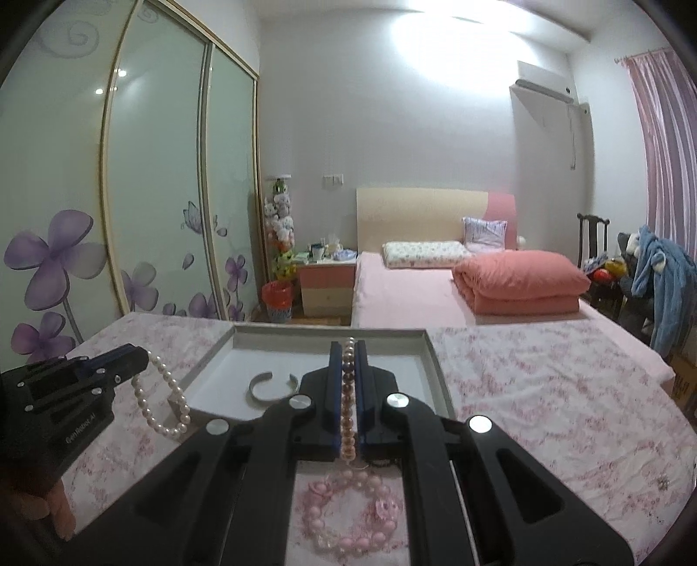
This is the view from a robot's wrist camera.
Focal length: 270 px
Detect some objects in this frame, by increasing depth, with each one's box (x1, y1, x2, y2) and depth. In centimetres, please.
- white rectangular tray: [180, 323, 454, 426]; 32.2 cm
- pink folded quilt: [452, 250, 590, 315]; 104.3 cm
- white floral pillow: [383, 241, 471, 269]; 181.9 cm
- red trash bin: [262, 281, 293, 323]; 205.4 cm
- nightstand: [297, 259, 356, 317]; 210.2 cm

